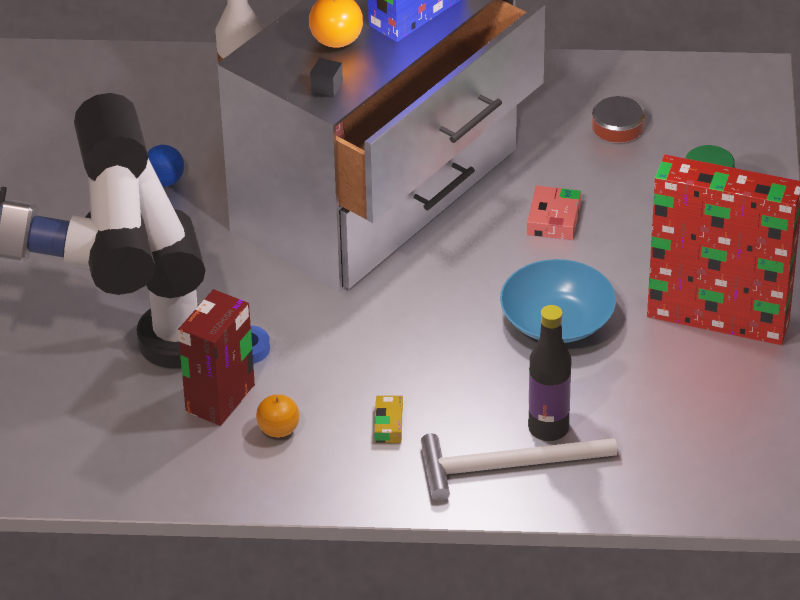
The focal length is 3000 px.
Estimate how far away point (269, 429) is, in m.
4.341
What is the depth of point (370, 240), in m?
4.573
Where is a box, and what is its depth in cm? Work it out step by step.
Pixel: (216, 357)
Endpoints: (211, 291), (221, 424)
Size in the image = sqrt((221 - 211)^2 + (424 - 291)^2) = 133 px
Actual size: about 19.8 cm
Depth = focal length * actual size / size in the image = 3000 * 19.8 / 133 = 446.6 cm
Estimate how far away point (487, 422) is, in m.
4.387
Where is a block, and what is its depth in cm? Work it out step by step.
Pixel: (326, 77)
Endpoints: (322, 93), (330, 60)
Size in the image = sqrt((330 - 322)^2 + (93 - 60)^2) = 34 px
Actual size: about 5.0 cm
Depth = focal length * actual size / size in the image = 3000 * 5.0 / 34 = 441.2 cm
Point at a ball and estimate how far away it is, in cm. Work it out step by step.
Pixel: (166, 164)
Endpoints: (159, 145), (176, 180)
Size in the image = sqrt((176 - 159)^2 + (180 - 145)^2) = 39 px
Actual size: about 6.2 cm
Depth = focal length * actual size / size in the image = 3000 * 6.2 / 39 = 476.9 cm
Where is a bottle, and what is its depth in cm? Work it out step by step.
Pixel: (549, 380)
Endpoints: (529, 372), (570, 373)
Size in the image = sqrt((570 - 529)^2 + (373 - 372)^2) = 41 px
Actual size: about 5.8 cm
Depth = focal length * actual size / size in the image = 3000 * 5.8 / 41 = 424.4 cm
